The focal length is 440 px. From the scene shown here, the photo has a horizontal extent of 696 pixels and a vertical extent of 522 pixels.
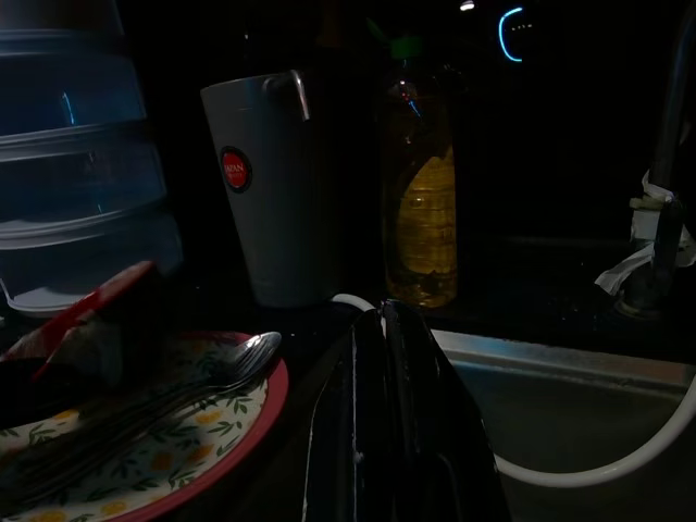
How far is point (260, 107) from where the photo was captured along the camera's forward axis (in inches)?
16.30

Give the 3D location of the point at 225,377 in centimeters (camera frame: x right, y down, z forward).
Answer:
(-10.1, 10.2, 35.4)

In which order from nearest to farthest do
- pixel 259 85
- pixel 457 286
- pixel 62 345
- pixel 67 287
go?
pixel 62 345
pixel 259 85
pixel 457 286
pixel 67 287

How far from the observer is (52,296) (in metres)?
0.530

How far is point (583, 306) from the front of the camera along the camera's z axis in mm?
418

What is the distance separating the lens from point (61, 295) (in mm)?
534

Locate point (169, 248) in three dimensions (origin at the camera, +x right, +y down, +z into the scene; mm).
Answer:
(-251, -4, 607)

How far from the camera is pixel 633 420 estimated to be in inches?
14.10

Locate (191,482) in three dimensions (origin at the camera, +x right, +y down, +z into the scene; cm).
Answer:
(-9.4, 13.7, 25.8)

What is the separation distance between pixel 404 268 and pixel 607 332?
199 millimetres

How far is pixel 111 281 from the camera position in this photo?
33.8cm

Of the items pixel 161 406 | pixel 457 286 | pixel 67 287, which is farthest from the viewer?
pixel 67 287

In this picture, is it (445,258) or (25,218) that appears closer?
(445,258)

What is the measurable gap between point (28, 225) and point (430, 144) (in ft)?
1.546

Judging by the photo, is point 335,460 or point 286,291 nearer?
point 335,460

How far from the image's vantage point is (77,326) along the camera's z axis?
0.949 ft

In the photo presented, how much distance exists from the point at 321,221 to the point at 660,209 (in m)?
0.302

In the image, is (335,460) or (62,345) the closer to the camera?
(335,460)

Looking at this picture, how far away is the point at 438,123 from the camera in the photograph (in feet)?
1.341

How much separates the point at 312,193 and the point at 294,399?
0.202 metres

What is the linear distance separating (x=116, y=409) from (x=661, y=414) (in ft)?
1.406

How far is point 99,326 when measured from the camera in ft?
0.974

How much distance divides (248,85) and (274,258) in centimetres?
17.2
